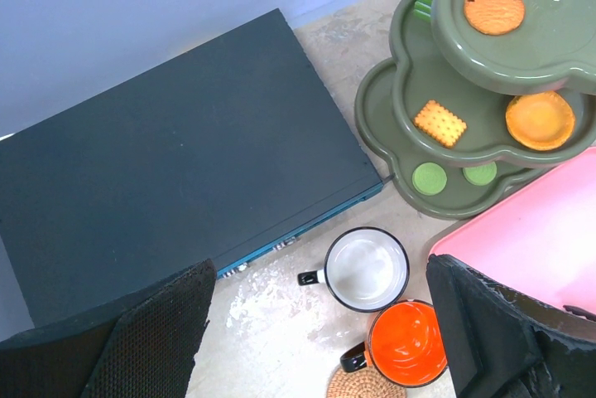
**Question:** Measure the gap from the fingertips to the small orange biscuit at (494, 16).
A) 4.3 inches
B) 8.8 inches
**Answer:** B

